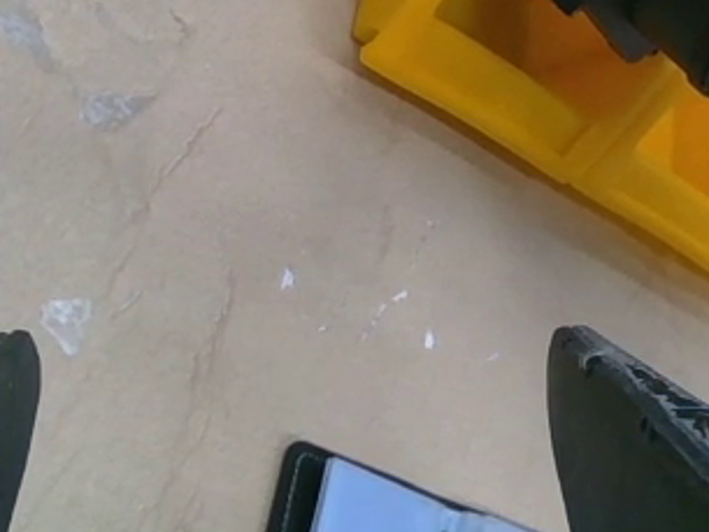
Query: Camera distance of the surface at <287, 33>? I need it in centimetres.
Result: Close to 37.4 cm.
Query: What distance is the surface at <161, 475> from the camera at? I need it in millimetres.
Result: That's 313 mm.
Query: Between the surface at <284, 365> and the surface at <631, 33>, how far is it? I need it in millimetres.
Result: The distance is about 168 mm.
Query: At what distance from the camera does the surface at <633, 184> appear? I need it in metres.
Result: It's roughly 0.438 m from the lens.
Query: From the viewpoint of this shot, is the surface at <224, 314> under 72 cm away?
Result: yep
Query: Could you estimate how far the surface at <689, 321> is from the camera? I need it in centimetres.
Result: 51.9 cm, roughly.
